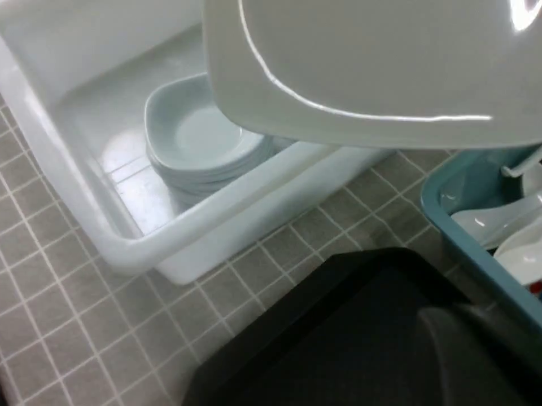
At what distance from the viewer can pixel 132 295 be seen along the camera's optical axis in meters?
0.521

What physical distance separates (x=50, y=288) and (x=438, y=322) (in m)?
0.511

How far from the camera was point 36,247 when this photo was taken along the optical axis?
560mm

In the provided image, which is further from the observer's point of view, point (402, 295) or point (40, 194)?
point (40, 194)

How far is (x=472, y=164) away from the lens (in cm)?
46.7

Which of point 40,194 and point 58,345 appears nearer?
point 58,345

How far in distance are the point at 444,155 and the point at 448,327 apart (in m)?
0.506

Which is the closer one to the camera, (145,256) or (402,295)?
(145,256)

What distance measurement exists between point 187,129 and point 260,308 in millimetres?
203

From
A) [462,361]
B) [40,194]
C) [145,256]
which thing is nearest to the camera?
[462,361]

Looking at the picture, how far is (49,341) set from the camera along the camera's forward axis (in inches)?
19.85

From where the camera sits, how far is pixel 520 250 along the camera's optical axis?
47.5cm

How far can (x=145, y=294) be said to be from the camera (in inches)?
20.48

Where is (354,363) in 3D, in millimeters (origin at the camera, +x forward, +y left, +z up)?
(466, -76, -146)

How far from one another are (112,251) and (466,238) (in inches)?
11.17

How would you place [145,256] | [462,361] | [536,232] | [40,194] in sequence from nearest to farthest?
[462,361] → [145,256] → [536,232] → [40,194]

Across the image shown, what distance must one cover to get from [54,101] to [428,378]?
66.5 cm

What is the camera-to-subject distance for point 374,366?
0.463 meters

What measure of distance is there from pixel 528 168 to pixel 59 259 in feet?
1.602

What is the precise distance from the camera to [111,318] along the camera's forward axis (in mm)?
510

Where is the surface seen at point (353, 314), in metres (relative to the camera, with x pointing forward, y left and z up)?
(0.488, -0.079, -0.107)

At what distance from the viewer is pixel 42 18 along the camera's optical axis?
60.5 centimetres

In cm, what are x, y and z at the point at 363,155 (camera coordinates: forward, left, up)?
(52.9, -9.5, 4.8)
